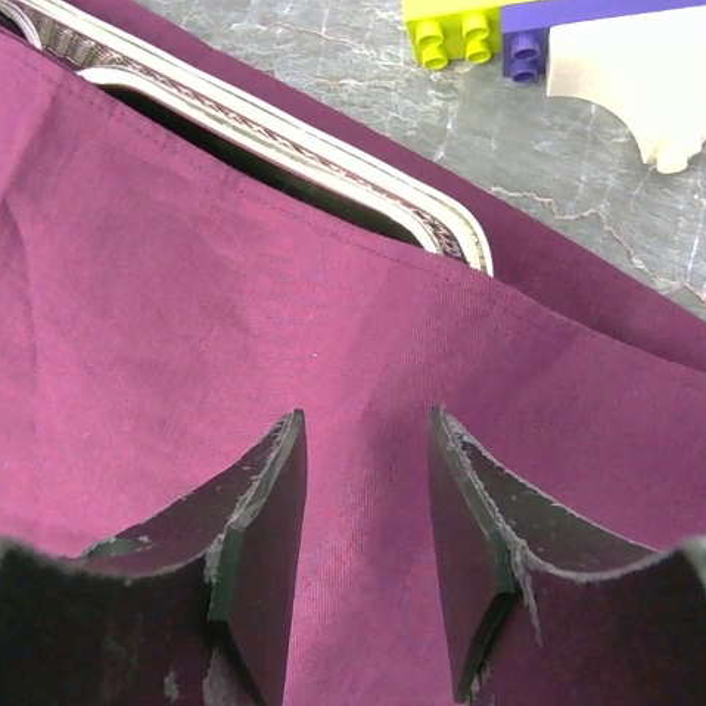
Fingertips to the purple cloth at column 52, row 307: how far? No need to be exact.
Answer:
~0.13 metres
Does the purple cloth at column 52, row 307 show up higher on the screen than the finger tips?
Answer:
yes
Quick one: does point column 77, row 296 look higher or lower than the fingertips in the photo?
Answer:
higher
